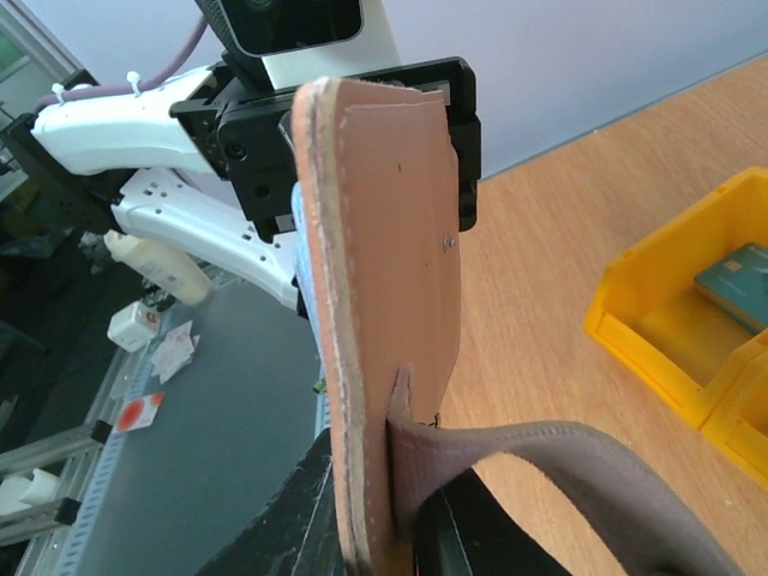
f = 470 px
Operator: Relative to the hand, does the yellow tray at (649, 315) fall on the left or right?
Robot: right
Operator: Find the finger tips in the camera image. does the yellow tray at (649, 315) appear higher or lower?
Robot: higher
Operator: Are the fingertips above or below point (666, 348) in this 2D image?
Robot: below
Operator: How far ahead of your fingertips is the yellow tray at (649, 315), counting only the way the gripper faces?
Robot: 29cm
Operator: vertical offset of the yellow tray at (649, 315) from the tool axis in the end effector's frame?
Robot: 13cm down
